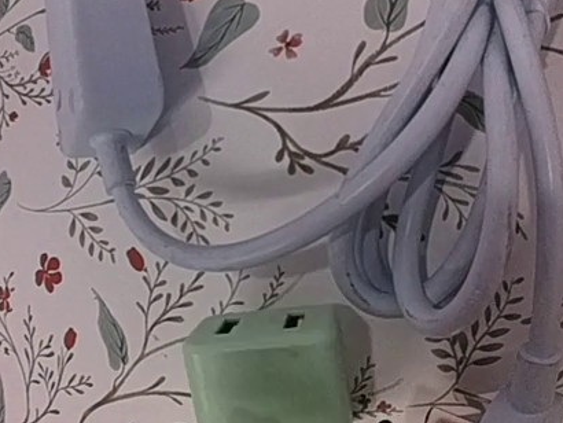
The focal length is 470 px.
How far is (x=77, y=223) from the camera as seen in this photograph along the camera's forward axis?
17.6 cm

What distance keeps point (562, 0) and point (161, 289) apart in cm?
16.8

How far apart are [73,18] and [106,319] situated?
0.110 meters

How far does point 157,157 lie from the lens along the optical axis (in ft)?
0.540

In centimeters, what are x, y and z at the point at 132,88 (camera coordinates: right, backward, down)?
(-4.3, -12.9, -3.6)

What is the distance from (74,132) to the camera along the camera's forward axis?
0.132 metres

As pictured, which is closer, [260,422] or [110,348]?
[260,422]

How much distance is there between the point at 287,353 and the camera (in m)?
0.107

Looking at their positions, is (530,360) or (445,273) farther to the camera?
(445,273)

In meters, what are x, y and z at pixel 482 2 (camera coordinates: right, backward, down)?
(0.050, -0.101, -0.051)

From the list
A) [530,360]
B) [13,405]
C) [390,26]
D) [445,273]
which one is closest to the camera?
[530,360]

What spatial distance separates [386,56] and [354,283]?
0.071 meters

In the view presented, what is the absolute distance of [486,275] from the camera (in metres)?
0.094

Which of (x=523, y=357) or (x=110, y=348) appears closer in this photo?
(x=523, y=357)

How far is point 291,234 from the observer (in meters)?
0.115

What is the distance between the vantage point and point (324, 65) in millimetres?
146

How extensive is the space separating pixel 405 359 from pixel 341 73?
3.59 inches

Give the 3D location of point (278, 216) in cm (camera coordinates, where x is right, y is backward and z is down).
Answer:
(-0.1, -14.9, 0.2)

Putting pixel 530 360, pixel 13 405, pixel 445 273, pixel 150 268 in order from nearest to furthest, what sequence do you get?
pixel 530 360, pixel 445 273, pixel 150 268, pixel 13 405

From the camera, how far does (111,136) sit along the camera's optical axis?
13.7cm

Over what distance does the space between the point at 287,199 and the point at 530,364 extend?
0.087 metres

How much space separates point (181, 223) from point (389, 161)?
0.082m

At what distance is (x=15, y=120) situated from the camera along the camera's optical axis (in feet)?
0.632
